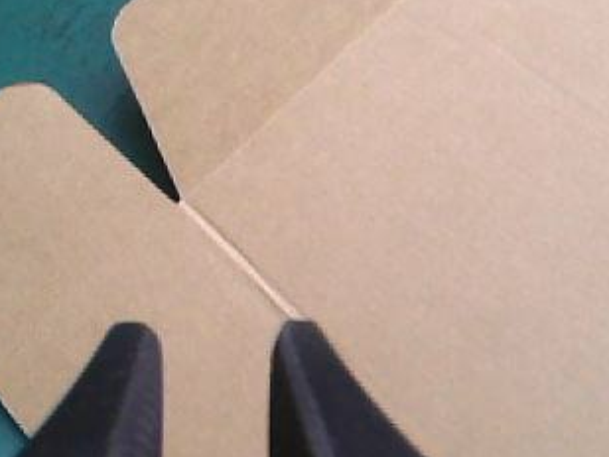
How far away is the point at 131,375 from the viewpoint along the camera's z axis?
0.10m

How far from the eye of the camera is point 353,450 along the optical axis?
0.09 m

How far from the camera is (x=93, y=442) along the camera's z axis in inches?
3.54

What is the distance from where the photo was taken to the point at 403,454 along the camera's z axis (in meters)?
0.09

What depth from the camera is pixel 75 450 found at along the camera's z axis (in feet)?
0.29
